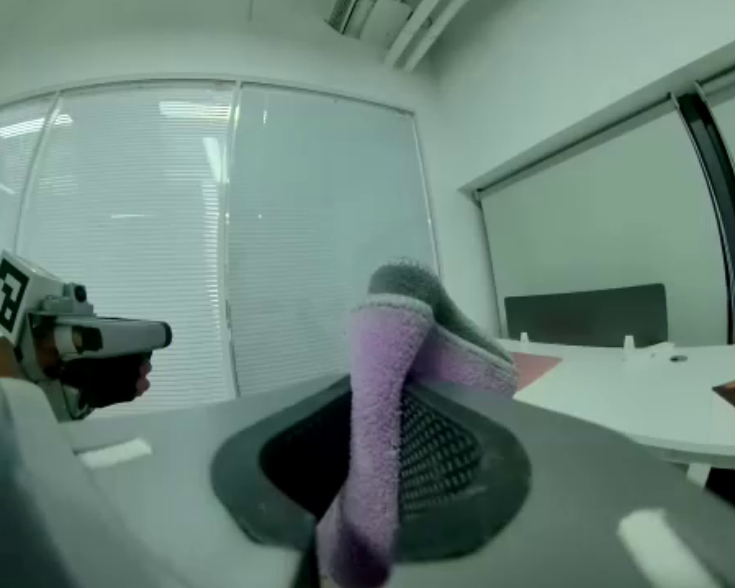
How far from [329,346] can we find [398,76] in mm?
2099

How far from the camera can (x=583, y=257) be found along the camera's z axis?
109.1 cm

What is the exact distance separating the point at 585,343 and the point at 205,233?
1.951 m

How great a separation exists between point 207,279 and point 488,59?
2.319 m

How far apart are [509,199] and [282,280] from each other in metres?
1.561

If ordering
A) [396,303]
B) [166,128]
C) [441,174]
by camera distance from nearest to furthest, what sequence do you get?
[396,303] → [166,128] → [441,174]

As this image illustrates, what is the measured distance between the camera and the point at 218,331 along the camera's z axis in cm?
112.4

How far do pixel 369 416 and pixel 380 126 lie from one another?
6.040ft

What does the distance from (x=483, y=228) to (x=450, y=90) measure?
123.0 centimetres

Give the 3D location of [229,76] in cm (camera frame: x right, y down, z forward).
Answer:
(-86.4, -126.7, 104.3)

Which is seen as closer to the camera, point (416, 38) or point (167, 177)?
point (167, 177)

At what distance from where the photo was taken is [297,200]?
126.9cm

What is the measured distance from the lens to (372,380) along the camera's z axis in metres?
0.088

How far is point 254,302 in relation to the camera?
118.6 centimetres

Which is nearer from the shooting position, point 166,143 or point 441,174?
point 166,143

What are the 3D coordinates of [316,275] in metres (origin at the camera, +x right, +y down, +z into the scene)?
(-0.270, -0.093, 1.304)

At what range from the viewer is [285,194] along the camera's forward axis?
1.248m

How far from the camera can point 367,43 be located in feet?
4.768

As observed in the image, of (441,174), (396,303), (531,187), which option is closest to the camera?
(396,303)

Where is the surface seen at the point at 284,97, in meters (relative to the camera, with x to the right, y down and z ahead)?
(-0.553, -1.218, 1.233)

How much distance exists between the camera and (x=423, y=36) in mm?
1289

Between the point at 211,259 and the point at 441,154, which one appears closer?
the point at 211,259

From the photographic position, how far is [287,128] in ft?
4.090
